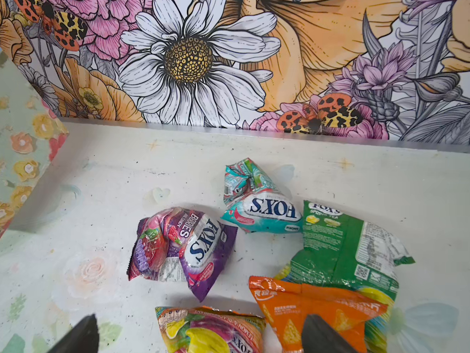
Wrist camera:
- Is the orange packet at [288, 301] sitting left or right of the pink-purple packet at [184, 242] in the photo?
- Right.
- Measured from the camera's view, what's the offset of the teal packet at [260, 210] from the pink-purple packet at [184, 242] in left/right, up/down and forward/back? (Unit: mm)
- Right 97 millimeters; up 37 millimeters; forward 15 millimeters.
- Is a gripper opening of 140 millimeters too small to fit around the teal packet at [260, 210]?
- No.
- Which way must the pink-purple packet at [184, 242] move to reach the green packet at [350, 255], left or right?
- Right.
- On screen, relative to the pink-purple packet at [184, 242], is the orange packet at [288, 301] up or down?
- Down.
